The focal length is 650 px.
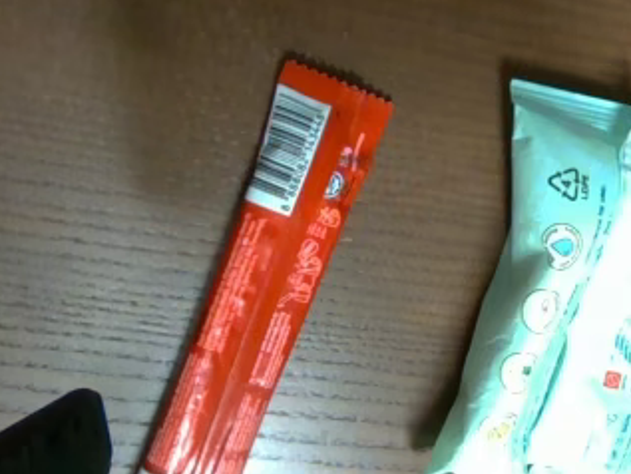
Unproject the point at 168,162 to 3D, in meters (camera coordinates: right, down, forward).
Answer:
(-0.040, -0.021, 0.183)

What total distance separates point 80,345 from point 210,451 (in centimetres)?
4.8

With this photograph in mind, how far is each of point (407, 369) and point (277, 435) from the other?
4.5cm

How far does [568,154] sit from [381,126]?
0.053 metres

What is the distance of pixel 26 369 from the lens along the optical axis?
19.2cm

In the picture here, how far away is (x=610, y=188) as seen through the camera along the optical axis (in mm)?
173

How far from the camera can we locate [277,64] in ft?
0.592

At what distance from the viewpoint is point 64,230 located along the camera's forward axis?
0.184 meters

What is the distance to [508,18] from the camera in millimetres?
185

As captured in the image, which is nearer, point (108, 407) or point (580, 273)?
point (580, 273)

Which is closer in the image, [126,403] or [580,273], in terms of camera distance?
[580,273]

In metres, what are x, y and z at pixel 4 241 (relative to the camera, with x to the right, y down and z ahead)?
(-0.084, 0.001, 0.183)

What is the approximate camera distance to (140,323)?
7.59 inches

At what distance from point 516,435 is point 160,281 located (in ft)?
0.375

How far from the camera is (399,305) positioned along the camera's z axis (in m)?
0.202

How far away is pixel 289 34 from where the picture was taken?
0.179 m

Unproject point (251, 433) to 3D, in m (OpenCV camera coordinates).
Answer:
(-0.018, 0.058, 0.199)

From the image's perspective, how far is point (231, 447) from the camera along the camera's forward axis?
197 millimetres

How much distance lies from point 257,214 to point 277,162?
1.5cm

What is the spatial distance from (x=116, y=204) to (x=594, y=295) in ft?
0.454

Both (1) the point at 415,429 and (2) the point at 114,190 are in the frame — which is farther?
(1) the point at 415,429
